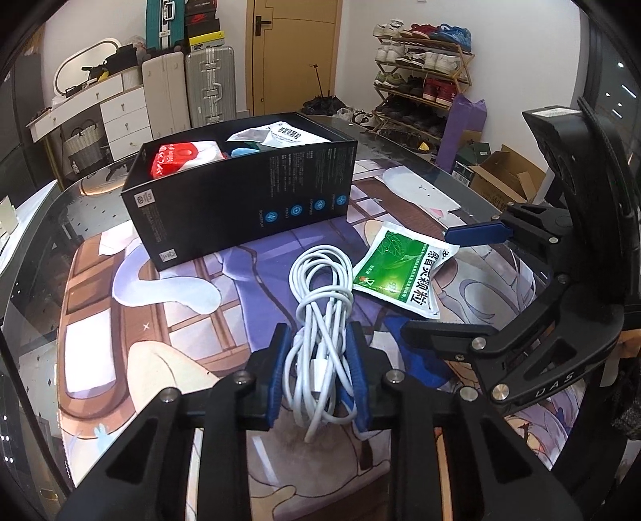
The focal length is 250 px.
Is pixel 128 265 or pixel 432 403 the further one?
pixel 128 265

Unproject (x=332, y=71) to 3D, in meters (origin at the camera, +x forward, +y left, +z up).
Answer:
(1.918, -0.138, 1.979)

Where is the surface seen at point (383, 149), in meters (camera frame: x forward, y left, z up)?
(0.382, -0.112, 0.203)

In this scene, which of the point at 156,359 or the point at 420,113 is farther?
the point at 420,113

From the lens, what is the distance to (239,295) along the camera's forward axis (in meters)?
0.16

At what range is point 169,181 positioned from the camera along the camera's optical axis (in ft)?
0.42

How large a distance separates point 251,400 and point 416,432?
49 mm

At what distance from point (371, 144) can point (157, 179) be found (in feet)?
1.23

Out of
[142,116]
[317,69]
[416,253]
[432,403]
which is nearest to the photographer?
[432,403]

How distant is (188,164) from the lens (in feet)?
0.46

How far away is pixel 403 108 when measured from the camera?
140.3 centimetres

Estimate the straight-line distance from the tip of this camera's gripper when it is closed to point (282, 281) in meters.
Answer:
0.05

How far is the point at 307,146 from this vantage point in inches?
6.15

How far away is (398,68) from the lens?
126.3cm

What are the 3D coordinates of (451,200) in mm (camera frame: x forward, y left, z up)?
(274, -168, 84)

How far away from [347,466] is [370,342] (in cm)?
7.4

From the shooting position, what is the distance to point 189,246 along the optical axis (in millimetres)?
166

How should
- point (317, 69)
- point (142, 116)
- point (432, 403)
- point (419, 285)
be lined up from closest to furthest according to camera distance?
1. point (432, 403)
2. point (419, 285)
3. point (142, 116)
4. point (317, 69)

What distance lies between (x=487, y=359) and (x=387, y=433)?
0.06 m

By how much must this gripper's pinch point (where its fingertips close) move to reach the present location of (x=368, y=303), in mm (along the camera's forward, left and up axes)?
(29, -33, 10)

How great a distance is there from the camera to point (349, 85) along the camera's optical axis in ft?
6.25

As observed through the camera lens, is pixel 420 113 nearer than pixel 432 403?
No

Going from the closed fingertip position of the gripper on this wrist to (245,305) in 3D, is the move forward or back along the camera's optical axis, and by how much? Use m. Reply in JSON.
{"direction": "forward", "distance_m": 0.022}

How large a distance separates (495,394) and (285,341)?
0.292 ft

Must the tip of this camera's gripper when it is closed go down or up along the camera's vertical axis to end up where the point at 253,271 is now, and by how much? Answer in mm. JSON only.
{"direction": "up", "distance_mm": 31}

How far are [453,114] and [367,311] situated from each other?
1413mm

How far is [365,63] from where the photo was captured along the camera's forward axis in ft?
5.28
